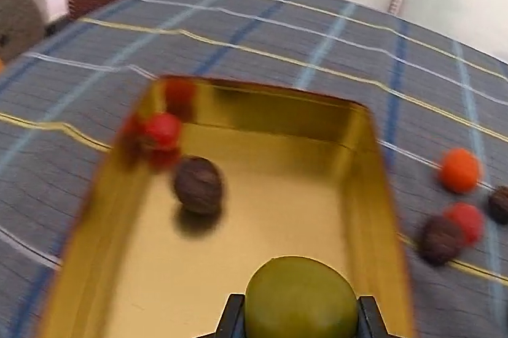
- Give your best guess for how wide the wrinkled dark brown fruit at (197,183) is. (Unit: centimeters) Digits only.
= 3.3
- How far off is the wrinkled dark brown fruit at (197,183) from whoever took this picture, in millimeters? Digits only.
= 237
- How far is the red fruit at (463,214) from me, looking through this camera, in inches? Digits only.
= 10.5
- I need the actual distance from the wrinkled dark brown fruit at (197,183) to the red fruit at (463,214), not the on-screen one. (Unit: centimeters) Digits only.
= 19.4
